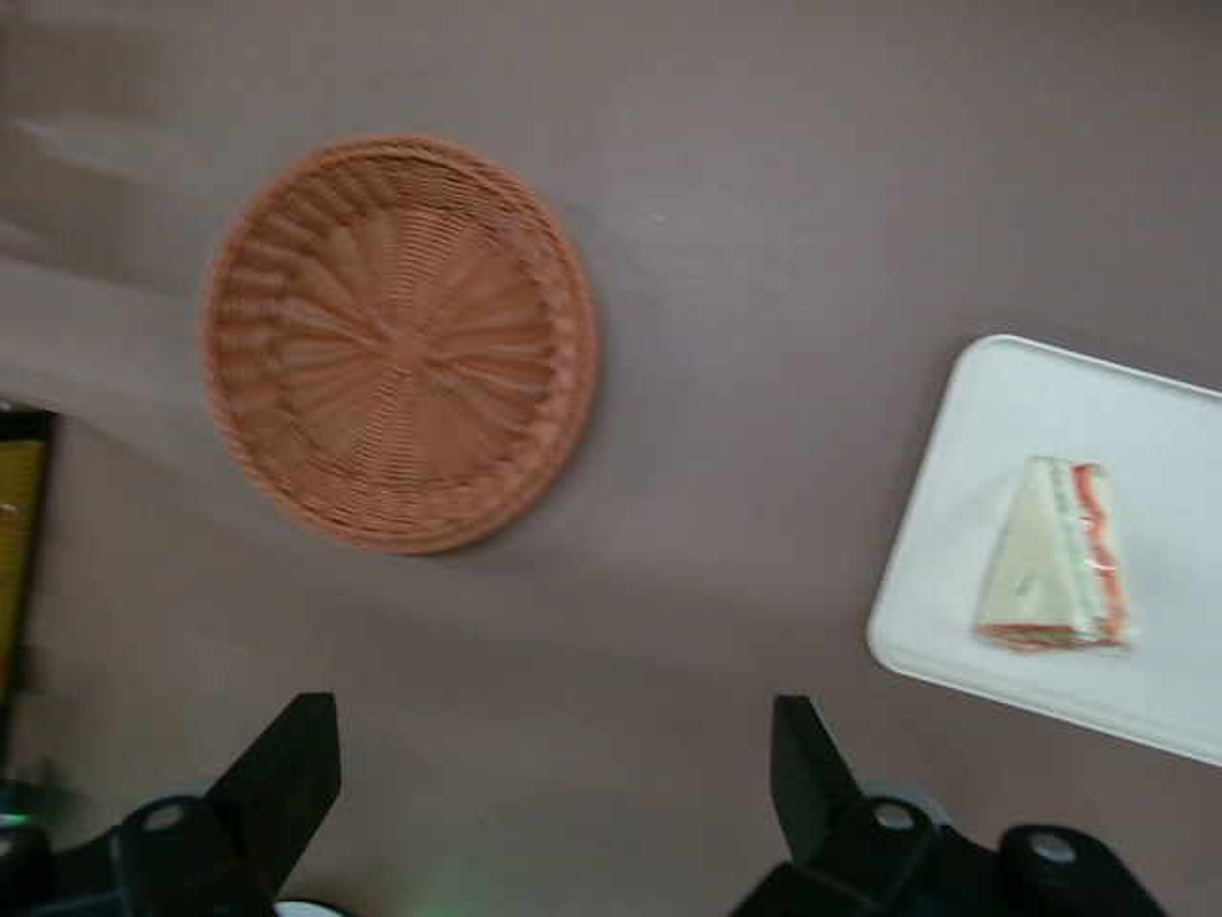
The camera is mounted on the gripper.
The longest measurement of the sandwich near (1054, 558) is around 14 centimeters.
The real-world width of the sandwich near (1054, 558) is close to 8 centimeters.
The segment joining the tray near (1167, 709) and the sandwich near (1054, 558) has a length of 19 centimeters.
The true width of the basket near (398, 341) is 29 centimeters.
